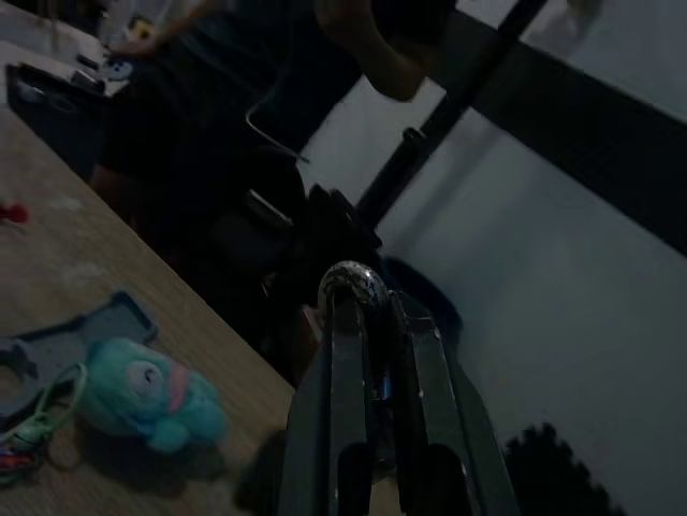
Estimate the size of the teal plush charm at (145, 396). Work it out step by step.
Actual size ≈ 9.3 cm
Opposite edges: (88, 376), (227, 425)
Size in the image = √((227 - 88)² + (425 - 376)²) = 147 px
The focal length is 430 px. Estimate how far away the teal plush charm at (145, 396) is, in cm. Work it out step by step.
Distance from the camera = focal length × actual size / size in the image = 430 × 9.3 / 147 = 27.2 cm
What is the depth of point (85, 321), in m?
0.321
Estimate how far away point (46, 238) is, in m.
0.379
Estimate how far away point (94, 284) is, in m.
0.368
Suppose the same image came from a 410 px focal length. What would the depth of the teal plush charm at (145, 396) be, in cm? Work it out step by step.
Distance from the camera = focal length × actual size / size in the image = 410 × 9.3 / 147 = 25.9 cm
